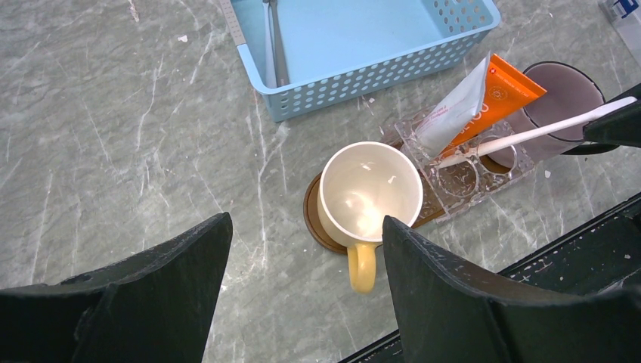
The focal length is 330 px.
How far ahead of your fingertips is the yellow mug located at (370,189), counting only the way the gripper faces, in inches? Approximately 4.8 in.
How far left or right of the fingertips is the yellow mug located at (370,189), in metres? Maybe 0.056 m right.
